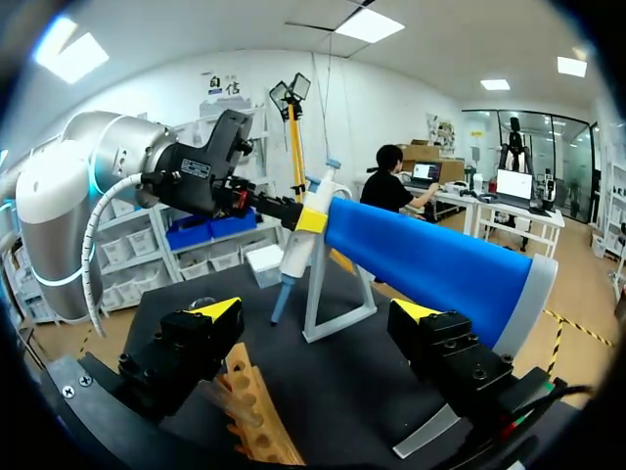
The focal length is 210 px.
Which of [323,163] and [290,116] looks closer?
[290,116]

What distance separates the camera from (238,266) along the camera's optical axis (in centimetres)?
68.9

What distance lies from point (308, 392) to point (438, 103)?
5143 millimetres

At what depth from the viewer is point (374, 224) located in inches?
8.38

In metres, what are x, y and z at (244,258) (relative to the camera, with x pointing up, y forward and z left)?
(-0.297, 1.939, 0.723)

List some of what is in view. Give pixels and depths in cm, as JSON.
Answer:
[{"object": "white angled stand", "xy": [337, 305], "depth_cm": 45.7}]

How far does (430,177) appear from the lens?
70.40 inches

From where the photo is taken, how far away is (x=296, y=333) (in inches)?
15.18

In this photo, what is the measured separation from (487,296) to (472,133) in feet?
20.021

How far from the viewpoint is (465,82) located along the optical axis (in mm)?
2577

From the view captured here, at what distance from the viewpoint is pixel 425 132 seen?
334.5 centimetres

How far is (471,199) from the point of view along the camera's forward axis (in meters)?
1.229

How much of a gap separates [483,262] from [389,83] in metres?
3.766

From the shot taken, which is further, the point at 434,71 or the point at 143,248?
the point at 434,71

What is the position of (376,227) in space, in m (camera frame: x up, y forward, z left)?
(0.001, 0.210, -0.061)

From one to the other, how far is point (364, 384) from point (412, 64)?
12.804 feet

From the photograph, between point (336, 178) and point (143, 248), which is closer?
point (143, 248)

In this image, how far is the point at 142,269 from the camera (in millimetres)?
1545
